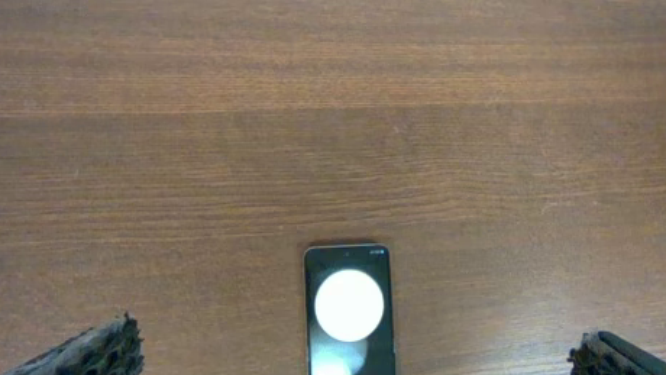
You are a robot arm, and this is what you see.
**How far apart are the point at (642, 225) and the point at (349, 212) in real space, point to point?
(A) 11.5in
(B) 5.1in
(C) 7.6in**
A

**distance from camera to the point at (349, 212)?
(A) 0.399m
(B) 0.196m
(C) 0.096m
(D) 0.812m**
A

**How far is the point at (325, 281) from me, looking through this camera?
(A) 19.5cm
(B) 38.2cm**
B

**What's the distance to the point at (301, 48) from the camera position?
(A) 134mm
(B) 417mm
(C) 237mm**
B

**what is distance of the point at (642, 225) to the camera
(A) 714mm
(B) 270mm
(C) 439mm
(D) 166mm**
C

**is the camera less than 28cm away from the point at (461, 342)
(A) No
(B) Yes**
A

